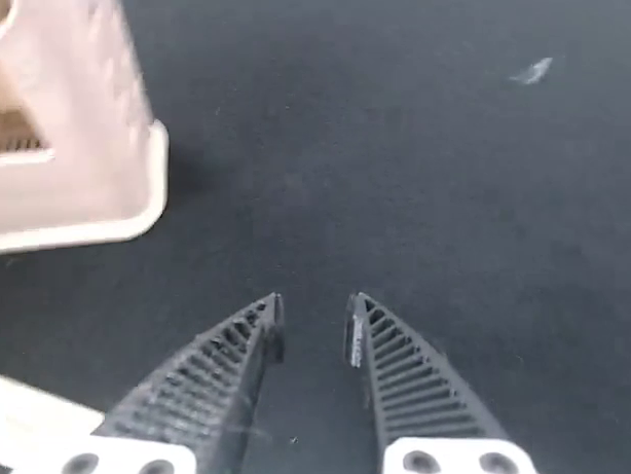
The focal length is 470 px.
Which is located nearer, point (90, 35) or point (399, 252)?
point (90, 35)

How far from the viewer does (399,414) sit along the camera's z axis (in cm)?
8.9

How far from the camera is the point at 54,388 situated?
18.1cm

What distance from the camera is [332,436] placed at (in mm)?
174

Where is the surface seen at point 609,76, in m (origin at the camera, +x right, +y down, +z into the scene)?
(0.162, -0.088, 0.257)

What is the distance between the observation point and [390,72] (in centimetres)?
25.7

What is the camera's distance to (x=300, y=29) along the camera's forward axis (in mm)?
273

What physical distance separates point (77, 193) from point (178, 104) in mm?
81

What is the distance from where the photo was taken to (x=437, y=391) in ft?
0.308

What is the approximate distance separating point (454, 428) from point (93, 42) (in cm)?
15.0

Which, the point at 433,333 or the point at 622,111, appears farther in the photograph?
the point at 622,111

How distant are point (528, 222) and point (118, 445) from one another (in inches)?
7.65

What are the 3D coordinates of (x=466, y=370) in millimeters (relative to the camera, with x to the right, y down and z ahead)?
(59, 52, 184)

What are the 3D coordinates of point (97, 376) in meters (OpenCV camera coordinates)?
(-0.085, 0.055, 0.183)

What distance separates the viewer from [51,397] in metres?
0.179

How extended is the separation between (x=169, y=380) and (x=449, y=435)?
0.181 ft

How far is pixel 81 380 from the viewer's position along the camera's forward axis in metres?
0.182

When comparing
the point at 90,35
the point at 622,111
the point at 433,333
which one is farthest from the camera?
the point at 622,111

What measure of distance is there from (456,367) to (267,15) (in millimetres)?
222

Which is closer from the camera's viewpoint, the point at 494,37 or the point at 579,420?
the point at 579,420

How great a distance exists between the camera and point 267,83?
0.254 m

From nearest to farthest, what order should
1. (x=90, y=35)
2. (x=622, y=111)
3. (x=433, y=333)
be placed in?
1. (x=90, y=35)
2. (x=433, y=333)
3. (x=622, y=111)

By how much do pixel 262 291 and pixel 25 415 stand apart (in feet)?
0.328
